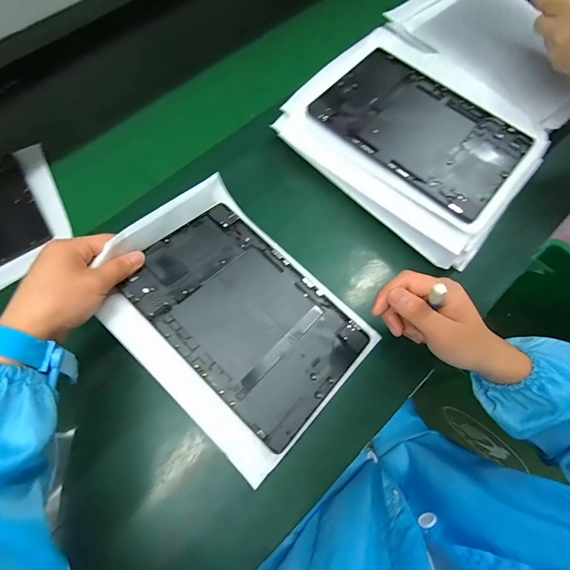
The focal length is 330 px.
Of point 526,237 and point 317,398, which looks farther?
point 526,237

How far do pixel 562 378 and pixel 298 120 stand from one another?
1.259 ft

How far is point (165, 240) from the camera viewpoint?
0.358 meters

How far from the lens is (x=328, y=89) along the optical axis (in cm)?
40.9

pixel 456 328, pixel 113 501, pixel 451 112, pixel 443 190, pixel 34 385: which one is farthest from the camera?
pixel 451 112

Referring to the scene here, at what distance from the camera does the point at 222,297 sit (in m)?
0.345

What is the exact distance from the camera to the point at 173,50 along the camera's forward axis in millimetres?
645

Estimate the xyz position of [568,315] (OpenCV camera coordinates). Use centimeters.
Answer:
(54.3, 5.9, 63.2)

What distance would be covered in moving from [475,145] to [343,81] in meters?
0.182

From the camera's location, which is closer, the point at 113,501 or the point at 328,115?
the point at 113,501

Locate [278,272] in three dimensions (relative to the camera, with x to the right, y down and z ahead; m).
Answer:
(-0.007, -0.014, 0.376)

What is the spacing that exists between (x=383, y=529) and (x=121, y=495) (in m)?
0.256

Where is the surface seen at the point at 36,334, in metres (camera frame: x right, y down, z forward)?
(-0.183, 0.036, 0.243)

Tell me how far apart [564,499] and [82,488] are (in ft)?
1.431

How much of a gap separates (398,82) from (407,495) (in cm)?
51.2

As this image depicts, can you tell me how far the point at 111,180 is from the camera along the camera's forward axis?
1.370 ft

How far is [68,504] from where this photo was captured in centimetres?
31.3

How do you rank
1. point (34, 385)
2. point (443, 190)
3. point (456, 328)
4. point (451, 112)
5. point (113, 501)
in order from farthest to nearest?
point (451, 112) > point (443, 190) > point (113, 501) > point (456, 328) > point (34, 385)

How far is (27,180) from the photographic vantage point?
0.432 m

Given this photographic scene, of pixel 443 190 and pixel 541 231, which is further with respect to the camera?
pixel 541 231

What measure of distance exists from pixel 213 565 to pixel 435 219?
40.8cm

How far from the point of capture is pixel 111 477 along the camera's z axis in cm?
33.2

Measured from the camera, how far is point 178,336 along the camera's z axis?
1.040ft
